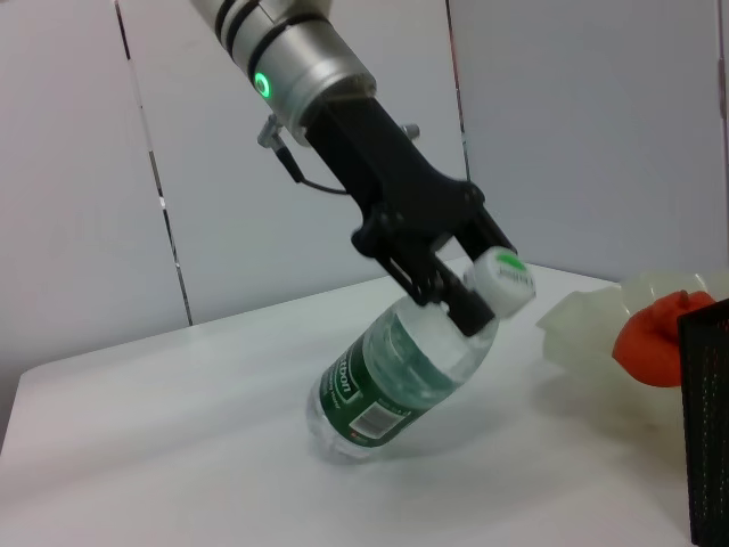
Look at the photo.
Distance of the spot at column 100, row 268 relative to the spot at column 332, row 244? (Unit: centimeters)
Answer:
Approximately 28.4 cm.
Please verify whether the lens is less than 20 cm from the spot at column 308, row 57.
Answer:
Nope.
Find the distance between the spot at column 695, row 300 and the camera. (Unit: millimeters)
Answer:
Approximately 432 mm.
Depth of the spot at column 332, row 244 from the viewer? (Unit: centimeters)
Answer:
Approximately 91.1 cm.
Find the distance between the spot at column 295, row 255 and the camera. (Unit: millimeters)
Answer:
Approximately 898 mm.
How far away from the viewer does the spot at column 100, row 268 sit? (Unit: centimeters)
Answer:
Approximately 81.9 cm.
